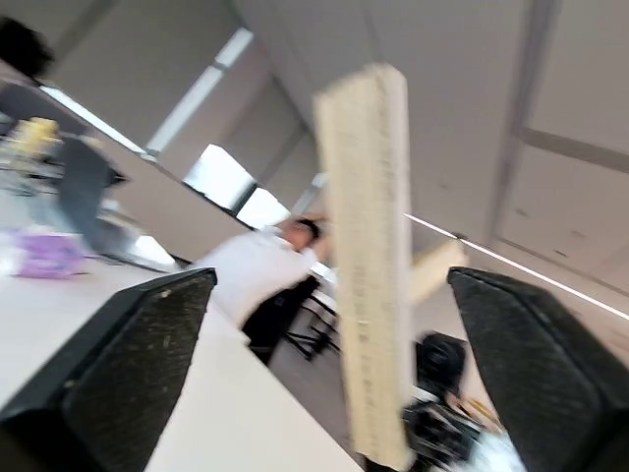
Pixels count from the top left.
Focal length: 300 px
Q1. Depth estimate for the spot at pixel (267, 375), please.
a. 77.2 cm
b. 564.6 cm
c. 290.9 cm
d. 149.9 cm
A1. a

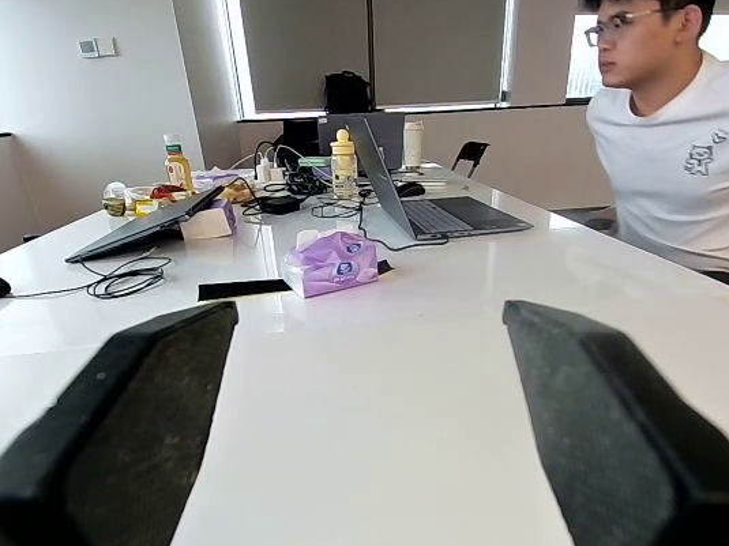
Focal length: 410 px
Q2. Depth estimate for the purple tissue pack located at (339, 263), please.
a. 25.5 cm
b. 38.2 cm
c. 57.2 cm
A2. c

